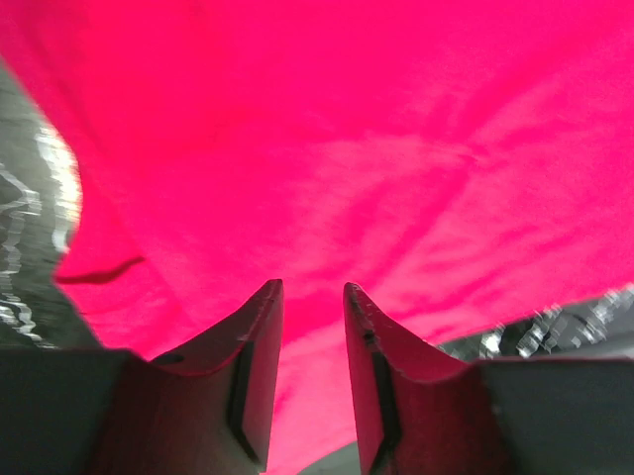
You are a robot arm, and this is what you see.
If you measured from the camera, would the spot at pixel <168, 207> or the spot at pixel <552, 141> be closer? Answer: The spot at pixel <168, 207>.
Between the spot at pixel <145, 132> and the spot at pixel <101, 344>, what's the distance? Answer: 14 cm.
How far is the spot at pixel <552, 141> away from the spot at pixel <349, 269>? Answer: 17 cm.
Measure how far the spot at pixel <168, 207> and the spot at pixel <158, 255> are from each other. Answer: 3 cm.
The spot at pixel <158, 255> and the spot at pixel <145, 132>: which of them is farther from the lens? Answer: The spot at pixel <158, 255>.
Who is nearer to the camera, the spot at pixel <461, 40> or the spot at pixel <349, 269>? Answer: The spot at pixel <461, 40>.
